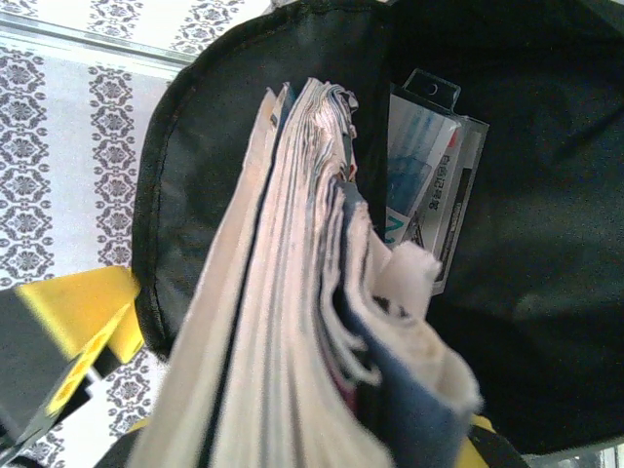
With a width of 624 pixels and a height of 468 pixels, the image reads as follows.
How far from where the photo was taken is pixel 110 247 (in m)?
0.670

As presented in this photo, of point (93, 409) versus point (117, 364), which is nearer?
point (117, 364)

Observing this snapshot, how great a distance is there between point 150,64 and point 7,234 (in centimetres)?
38.4

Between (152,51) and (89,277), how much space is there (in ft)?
2.257

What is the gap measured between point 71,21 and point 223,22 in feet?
0.793

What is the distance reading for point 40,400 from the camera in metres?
0.143

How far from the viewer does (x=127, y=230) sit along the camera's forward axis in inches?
27.10

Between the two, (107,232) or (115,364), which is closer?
(115,364)

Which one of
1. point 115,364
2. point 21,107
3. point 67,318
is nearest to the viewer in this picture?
point 67,318

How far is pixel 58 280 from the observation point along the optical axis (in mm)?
150

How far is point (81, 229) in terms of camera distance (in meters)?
0.646

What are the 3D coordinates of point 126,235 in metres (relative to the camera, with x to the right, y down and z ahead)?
(-0.335, -0.005, 0.687)

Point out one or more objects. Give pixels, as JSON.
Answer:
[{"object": "small clear packet", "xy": [426, 183]}]

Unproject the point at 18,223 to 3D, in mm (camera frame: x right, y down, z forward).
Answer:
(-462, -23, 596)

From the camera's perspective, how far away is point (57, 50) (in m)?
0.634

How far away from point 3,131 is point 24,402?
0.629m

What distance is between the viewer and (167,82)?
0.747 m

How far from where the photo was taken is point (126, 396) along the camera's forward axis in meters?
0.667
